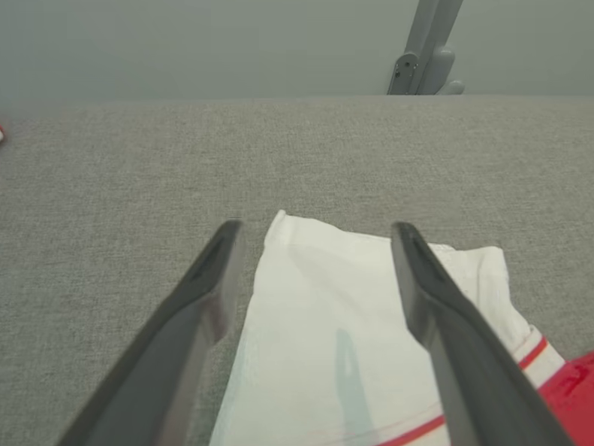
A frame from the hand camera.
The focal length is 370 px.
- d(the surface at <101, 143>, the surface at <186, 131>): 5.4 centimeters
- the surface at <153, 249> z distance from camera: 19.1 centimeters
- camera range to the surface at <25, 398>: 15.0 centimeters
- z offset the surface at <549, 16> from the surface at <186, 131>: 26.1 centimeters
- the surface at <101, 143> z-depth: 23.6 centimeters
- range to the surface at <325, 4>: 45.5 centimeters
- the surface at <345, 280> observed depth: 18.4 centimeters
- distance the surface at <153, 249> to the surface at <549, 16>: 63.0 centimeters
